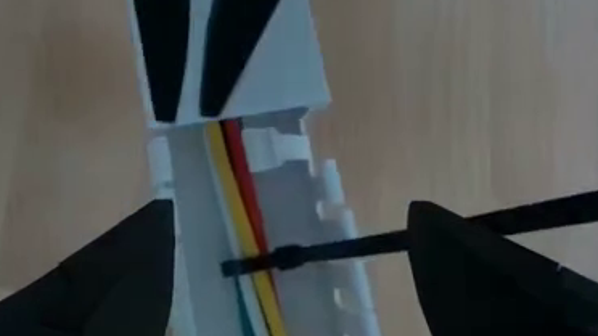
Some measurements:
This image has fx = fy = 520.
(1) Report the depth value at the point at 470,156. Report lengths in mm.
Solution: Approximately 205 mm.
(2) How far back from the lens is the point at 66,139? Report lengths in mm.
Solution: Approximately 173 mm.
(3) Straight-line distance, the point at 148,34 to the point at 354,15? Report lengths in mm.
Solution: Approximately 131 mm.
(4) Find the difference in distance from the camera, the point at 354,15 versus the point at 148,34. Report lengths in mm.
Solution: Approximately 117 mm.
(5) Which is nearer in depth, the point at 444,195 or the point at 492,335?
Solution: The point at 492,335.
(6) Depth estimate for the point at 478,8, please. Report lengths in mm.
Solution: Approximately 215 mm.
